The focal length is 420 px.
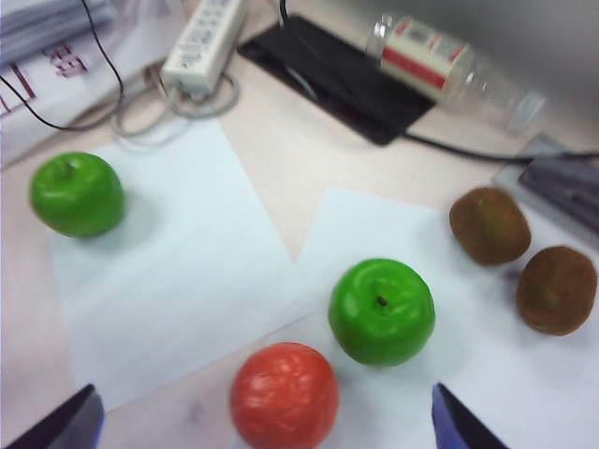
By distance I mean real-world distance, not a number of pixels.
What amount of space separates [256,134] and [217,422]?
30.8cm

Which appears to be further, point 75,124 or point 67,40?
point 67,40

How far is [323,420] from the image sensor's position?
282mm

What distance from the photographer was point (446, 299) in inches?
14.82

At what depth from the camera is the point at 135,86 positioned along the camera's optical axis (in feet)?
1.75

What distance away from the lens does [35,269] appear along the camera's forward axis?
0.42 m

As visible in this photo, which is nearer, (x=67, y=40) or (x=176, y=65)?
(x=176, y=65)

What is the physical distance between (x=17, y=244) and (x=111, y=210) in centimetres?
11.5

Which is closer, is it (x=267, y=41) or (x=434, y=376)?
(x=434, y=376)

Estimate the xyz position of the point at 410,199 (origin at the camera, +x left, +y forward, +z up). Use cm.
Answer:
(-10.8, 43.6, 2.4)

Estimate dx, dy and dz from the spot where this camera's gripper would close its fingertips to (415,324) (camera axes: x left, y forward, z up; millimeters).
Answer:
(-86, 203, -34)

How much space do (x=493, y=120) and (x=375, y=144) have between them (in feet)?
0.45

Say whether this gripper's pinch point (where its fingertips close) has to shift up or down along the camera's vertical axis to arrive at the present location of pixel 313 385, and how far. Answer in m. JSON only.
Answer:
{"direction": "down", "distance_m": 0.070}

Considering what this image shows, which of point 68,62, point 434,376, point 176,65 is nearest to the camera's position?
point 434,376

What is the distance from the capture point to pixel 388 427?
325 millimetres

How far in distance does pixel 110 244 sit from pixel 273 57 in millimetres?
314

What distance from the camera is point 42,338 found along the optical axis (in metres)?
0.38

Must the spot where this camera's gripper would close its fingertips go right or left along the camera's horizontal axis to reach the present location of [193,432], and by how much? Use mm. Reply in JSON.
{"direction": "left", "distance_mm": 77}

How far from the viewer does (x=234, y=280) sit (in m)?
0.40

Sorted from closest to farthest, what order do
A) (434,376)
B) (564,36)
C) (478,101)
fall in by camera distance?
(434,376)
(564,36)
(478,101)

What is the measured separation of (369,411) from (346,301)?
0.09 m

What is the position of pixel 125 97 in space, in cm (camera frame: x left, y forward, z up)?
(22.1, 52.9, 15.5)

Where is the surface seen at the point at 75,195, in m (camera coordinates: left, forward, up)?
(0.204, 0.381, 0.024)

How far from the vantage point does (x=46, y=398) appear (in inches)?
13.83

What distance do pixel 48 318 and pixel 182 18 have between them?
0.41m

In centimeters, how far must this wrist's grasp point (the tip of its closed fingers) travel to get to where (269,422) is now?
19.7

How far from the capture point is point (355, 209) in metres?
0.43
